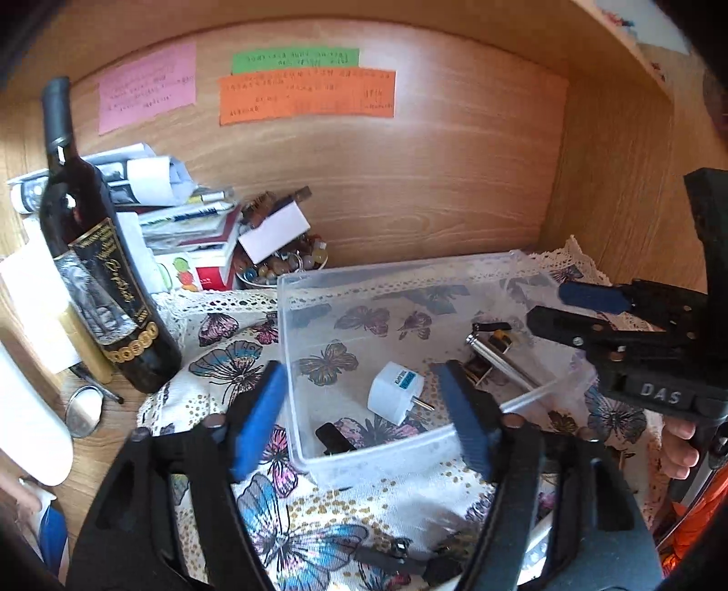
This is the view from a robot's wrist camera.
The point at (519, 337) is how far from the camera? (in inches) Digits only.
10.7
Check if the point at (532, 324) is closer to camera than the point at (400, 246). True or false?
true
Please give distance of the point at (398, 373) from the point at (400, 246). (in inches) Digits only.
9.9
